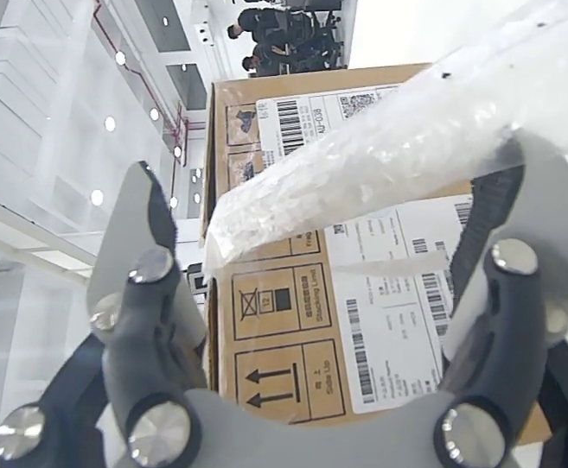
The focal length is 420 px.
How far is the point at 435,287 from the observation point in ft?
0.721

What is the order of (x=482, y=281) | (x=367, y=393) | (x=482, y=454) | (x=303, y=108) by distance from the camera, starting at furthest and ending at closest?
1. (x=303, y=108)
2. (x=367, y=393)
3. (x=482, y=281)
4. (x=482, y=454)

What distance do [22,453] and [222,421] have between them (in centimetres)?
3.2

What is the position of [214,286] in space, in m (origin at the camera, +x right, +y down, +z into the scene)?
(-0.036, 0.025, 0.224)

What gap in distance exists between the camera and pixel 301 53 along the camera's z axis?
407.7 cm

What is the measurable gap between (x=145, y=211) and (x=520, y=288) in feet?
0.281

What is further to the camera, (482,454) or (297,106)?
(297,106)

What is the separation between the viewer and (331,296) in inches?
8.60

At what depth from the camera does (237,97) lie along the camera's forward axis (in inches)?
10.01

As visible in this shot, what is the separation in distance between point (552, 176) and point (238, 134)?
0.621 ft

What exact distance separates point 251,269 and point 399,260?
0.258 ft

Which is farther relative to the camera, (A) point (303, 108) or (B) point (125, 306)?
(A) point (303, 108)

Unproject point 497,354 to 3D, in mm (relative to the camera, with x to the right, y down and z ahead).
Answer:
(35, 20, 68)

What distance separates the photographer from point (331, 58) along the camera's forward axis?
13.397ft

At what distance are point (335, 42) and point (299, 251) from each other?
14.373 ft

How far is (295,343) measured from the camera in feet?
0.693

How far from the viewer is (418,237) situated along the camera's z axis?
226 millimetres

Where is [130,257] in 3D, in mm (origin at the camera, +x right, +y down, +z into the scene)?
(-35, 5, 100)

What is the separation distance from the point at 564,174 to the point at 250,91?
207 mm

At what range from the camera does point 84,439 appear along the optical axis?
82 mm

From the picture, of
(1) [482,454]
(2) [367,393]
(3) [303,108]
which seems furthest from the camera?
(3) [303,108]

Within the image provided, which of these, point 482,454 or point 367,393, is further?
point 367,393

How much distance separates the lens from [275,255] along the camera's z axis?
0.225 meters
